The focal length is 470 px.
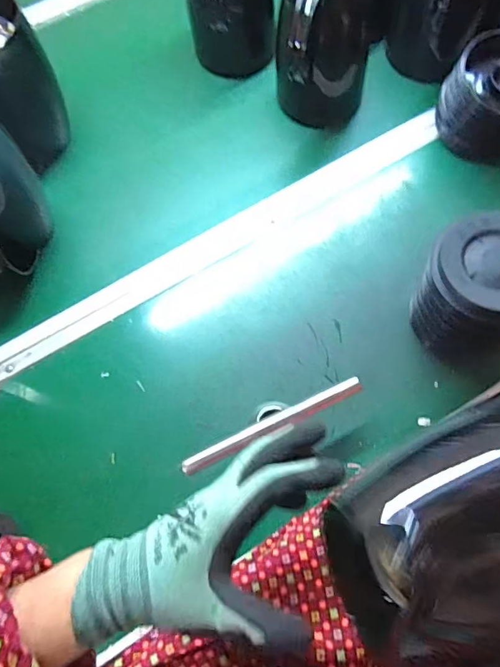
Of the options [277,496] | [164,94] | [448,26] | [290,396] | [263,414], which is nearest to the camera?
[277,496]

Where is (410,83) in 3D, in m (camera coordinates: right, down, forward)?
(0.248, -0.387, 0.709)

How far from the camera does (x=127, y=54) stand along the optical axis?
760 mm

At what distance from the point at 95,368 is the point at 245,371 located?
184 mm

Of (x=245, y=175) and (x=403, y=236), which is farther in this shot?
(x=245, y=175)

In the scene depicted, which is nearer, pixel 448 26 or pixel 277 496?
pixel 277 496

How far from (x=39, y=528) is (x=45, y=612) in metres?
0.25

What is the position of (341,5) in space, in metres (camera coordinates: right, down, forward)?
(0.111, -0.397, 0.560)

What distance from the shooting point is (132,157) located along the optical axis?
2.351 feet

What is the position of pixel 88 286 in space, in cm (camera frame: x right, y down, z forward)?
(-22.3, -6.5, 67.0)

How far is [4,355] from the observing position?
610 millimetres

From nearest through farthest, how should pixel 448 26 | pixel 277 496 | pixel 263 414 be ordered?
1. pixel 277 496
2. pixel 263 414
3. pixel 448 26

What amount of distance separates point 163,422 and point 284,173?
39.6 centimetres

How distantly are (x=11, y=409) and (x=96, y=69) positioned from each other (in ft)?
1.75

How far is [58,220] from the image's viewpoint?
66.4 centimetres

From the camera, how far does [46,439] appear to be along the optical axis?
57.2 cm

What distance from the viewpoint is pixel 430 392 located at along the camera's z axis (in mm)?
544

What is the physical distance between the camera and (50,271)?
25.74 inches

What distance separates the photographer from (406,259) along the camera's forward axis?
0.60 meters

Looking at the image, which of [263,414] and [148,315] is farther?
[148,315]

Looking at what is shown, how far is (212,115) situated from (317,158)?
7.22 inches

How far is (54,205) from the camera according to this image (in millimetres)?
664

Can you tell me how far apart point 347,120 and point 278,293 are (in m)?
0.30
